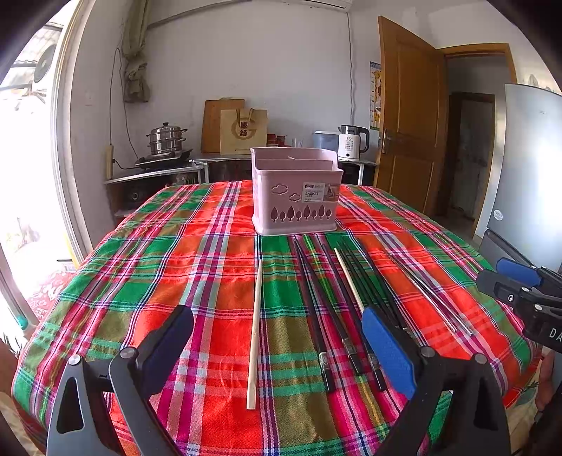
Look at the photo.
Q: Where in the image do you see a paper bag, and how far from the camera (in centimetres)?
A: x=244, y=132, 127.2 centimetres
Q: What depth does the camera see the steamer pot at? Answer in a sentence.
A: The z-distance from the camera to the steamer pot is 116.3 centimetres.
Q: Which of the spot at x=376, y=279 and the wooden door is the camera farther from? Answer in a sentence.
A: As for the spot at x=376, y=279 and the wooden door, the farther away is the wooden door.
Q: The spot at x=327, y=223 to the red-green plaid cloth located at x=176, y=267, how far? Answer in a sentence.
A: A string stretched from the spot at x=327, y=223 to the red-green plaid cloth located at x=176, y=267 would measure 26.3 centimetres.
